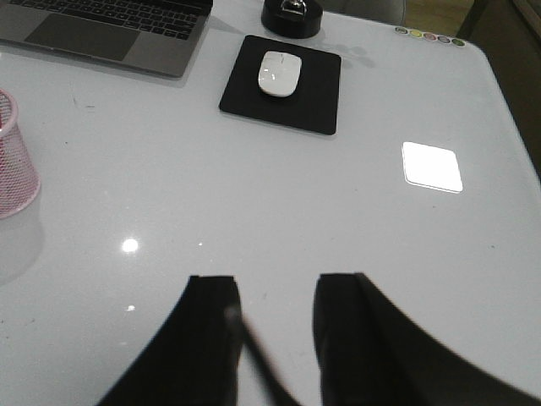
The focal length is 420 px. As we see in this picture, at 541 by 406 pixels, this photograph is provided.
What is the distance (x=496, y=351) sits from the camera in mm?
403

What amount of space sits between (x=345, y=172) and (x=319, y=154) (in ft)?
0.14

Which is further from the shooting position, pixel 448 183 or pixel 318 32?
pixel 318 32

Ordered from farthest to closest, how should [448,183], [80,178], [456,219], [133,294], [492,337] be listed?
[448,183] > [456,219] > [80,178] > [492,337] > [133,294]

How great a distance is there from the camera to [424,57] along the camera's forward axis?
74.5 centimetres

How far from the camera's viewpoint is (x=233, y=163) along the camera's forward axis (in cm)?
50.7

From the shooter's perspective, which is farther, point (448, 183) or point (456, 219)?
point (448, 183)

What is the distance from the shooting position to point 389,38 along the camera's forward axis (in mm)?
771

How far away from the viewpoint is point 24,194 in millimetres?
416

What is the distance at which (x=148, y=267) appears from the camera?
1.318 feet

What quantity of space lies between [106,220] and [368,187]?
1.001 ft

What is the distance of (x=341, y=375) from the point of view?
79 millimetres

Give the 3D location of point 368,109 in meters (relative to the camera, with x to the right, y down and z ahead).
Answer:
(0.151, -0.125, 0.622)

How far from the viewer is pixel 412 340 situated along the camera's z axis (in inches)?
3.16

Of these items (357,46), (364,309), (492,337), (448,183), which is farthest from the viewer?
(357,46)

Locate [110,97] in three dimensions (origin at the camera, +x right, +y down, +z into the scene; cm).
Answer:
(-20.6, -12.5, 54.8)

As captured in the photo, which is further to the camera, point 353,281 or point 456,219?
point 456,219

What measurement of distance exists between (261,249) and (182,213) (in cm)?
9.4

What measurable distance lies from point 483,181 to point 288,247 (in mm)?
298

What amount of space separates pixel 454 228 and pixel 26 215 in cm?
46.8

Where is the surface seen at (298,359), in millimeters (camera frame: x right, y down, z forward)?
(27, 146, 369)

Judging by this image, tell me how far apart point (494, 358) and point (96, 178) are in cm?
44.3

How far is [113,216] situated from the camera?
0.43 meters
